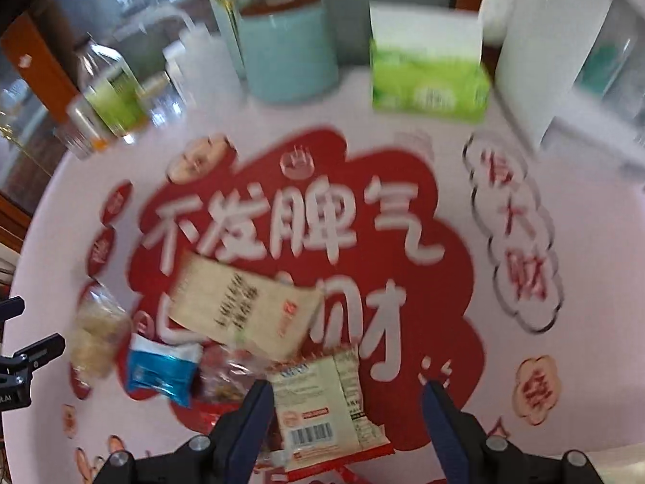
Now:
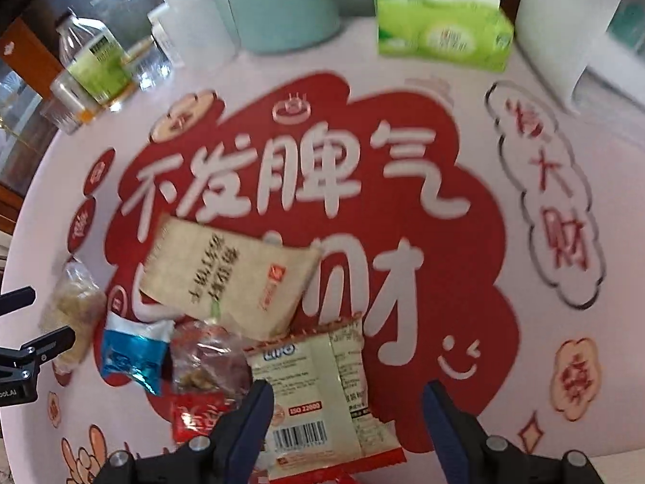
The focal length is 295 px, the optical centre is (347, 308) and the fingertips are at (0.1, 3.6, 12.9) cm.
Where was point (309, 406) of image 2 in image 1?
[319, 411]
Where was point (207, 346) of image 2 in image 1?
[234, 365]
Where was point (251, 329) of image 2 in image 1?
[270, 352]
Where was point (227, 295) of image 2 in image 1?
[250, 325]
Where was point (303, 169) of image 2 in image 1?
[308, 220]
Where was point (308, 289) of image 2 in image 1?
[315, 321]
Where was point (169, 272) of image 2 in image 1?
[196, 303]
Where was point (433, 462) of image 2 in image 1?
[423, 460]
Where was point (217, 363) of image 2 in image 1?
[244, 379]
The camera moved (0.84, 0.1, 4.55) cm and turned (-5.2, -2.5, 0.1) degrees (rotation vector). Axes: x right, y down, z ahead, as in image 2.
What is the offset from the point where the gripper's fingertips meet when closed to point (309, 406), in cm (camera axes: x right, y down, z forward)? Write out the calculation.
Same point in image 1: (319, 411)
Lens distortion: small
Corrected for the turn = (319, 411) rotated by (5.2, 2.5, -0.1) degrees = (333, 382)
Disparity in x = 333 - 309 = 24 px
Pixels from centre = 333 - 347 = -14 px
Depth = (focal length · move right - pixels from centre · move ahead) / disparity = (295 · 0.84 - (-14) · 4.55) / 24 = (247.8 - (-63.7)) / 24 = 311.5 / 24 = 13.0 cm
Right of the camera ≈ -1.7 cm
Down from the camera ≈ 4.5 cm
From the fingertips = (right, down, depth) - fingertips = (-1.7, 4.5, 13.0) - (0.1, 3.6, 12.9) = (-1.8, 0.9, 0.1) cm
Between the fingers? yes
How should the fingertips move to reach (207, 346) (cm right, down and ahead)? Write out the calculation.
Same point in image 1: (234, 365)
Lens distortion: too large to triangulate
Estimated depth ≈ 14.9 cm
Right of the camera ≈ -7.8 cm
Down from the camera ≈ 2.1 cm
From the fingertips = (right, down, depth) - fingertips = (-7.8, 2.1, 14.9) - (0.1, 3.6, 12.9) = (-7.9, -1.5, 2.0) cm
Between the fingers? no
